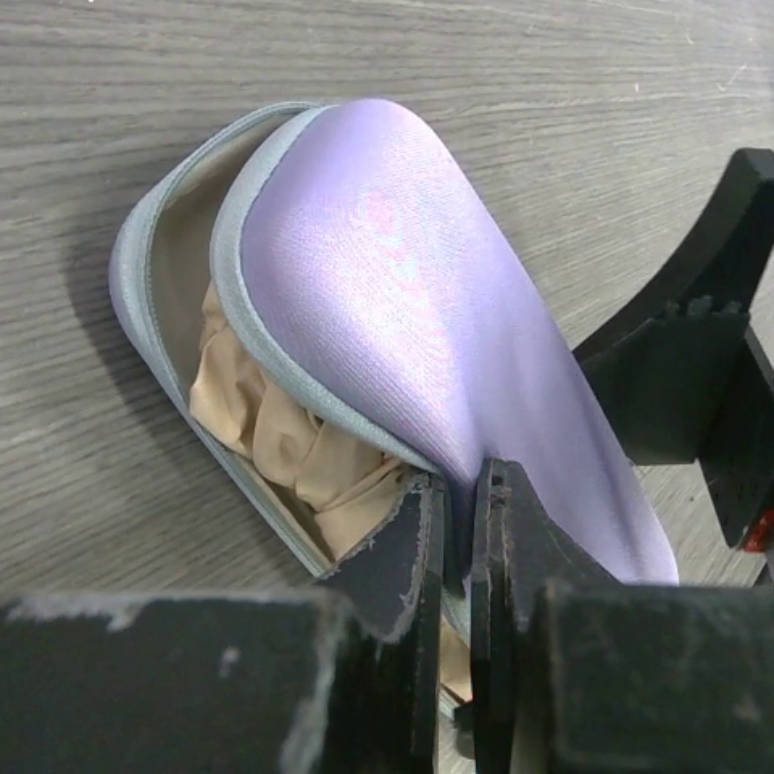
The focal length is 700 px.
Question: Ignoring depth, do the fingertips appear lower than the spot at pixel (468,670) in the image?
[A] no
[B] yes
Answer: [A]

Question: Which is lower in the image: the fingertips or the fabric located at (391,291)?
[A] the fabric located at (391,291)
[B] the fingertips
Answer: [B]

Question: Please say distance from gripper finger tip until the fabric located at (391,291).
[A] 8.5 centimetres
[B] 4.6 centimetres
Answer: [B]

